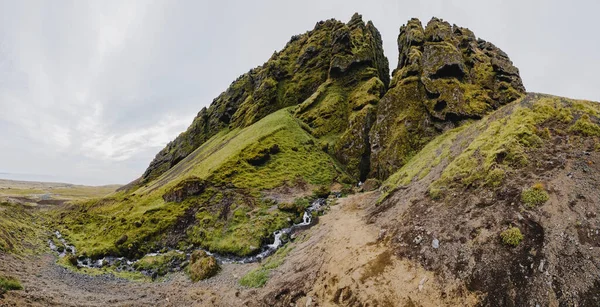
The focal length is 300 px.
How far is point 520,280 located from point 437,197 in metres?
11.1

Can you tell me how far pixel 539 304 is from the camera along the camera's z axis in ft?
50.0

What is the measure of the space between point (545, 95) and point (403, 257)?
87.6 ft

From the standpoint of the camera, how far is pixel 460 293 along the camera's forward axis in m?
17.5

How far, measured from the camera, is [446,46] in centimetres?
6450

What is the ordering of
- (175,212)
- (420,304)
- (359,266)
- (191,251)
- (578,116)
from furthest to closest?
(175,212)
(191,251)
(578,116)
(359,266)
(420,304)

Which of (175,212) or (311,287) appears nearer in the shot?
(311,287)

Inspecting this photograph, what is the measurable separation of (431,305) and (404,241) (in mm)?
6471

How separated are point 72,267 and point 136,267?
7.60 m

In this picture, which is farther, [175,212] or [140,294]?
[175,212]

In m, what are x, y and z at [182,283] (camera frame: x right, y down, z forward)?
(-12.18, 13.48, 31.34)

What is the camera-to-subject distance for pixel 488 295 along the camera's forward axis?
16.6 metres

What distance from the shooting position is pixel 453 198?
1018 inches

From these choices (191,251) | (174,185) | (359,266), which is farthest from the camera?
(174,185)

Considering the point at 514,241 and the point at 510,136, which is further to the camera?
the point at 510,136

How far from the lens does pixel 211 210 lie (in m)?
49.2

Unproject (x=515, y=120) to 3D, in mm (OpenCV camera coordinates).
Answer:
(21744, -3330, 30500)

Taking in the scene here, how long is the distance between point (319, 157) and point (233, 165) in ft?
66.1

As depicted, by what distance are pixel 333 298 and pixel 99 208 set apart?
73033 millimetres

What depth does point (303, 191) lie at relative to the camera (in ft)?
186

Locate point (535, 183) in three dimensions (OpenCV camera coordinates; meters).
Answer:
(17.03, 2.17, 21.86)

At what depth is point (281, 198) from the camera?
52406 mm

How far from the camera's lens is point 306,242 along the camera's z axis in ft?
110
